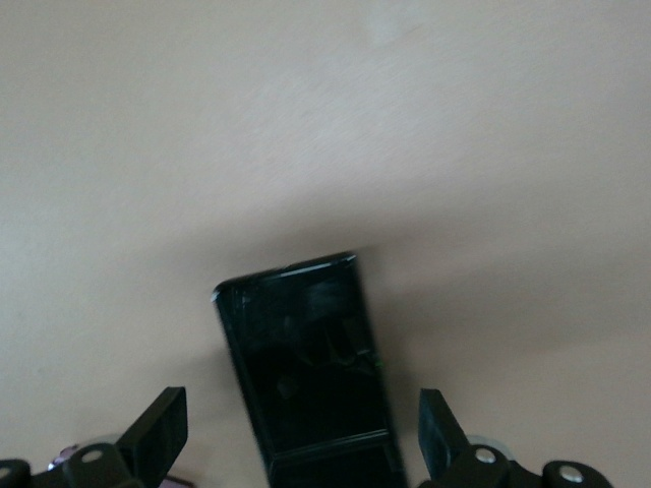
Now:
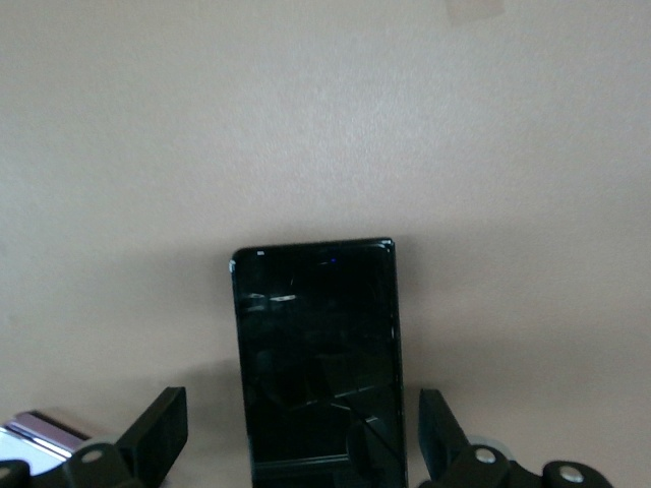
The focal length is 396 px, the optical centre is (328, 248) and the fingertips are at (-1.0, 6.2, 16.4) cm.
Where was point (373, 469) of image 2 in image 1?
[370, 449]
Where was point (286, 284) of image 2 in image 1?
[264, 309]
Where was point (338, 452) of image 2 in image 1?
[337, 432]
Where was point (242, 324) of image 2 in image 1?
[234, 344]
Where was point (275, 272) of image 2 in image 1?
[253, 300]
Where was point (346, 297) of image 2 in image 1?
[319, 310]
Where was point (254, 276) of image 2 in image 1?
[235, 306]
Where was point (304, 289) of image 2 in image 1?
[281, 312]
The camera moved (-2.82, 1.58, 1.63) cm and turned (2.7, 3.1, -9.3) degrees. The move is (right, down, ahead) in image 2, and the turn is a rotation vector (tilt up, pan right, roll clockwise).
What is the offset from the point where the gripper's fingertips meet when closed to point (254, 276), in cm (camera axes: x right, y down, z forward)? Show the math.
Match in image 1: (235, 306)
Lens distortion: small
Corrected for the turn = (235, 306) rotated by (-2.7, -3.1, 9.3) degrees = (201, 308)
Shift in x = 201 - 254 = -53 px
Pixels from centre = 201 - 328 = -127 px
Depth = (focal length * move right - pixels from centre * move ahead) / shift = (396 * (-2.82) - (-127) * 1.63) / (-53) = (-1116.72 - (-207.01)) / (-53) = -909.71 / (-53) = 17.2 cm
Right of the camera = (x - centre x) * depth / focal length = (254 - 328) * 17.2 / 396 = -3.2 cm
Down from the camera = (y - centre y) * depth / focal length = (276 - 248) * 17.2 / 396 = 1.2 cm
From the fingertips = (right, down, depth) - fingertips = (-3.2, 1.2, 17.2) - (-1.0, 6.2, 16.4) = (-2.2, -5.0, 0.8) cm
Between the fingers? no
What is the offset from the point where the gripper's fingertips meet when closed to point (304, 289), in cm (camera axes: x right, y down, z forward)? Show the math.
Match in image 1: (281, 312)
Lens distortion: small
Corrected for the turn = (281, 312) rotated by (-2.7, -3.1, 9.3) degrees = (247, 322)
Shift in x = 247 - 304 = -57 px
Pixels from centre = 247 - 328 = -81 px
Depth = (focal length * move right - pixels from centre * move ahead) / shift = (396 * (-2.82) - (-81) * 1.63) / (-57) = (-1116.72 - (-132.03)) / (-57) = -984.69 / (-57) = 17.3 cm
Right of the camera = (x - centre x) * depth / focal length = (304 - 328) * 17.3 / 396 = -1.0 cm
Down from the camera = (y - centre y) * depth / focal length = (289 - 248) * 17.3 / 396 = 1.8 cm
From the fingertips = (right, down, depth) - fingertips = (-1.0, 1.8, 17.3) - (-1.0, 6.2, 16.4) = (0.0, -4.4, 0.9) cm
Between the fingers? no
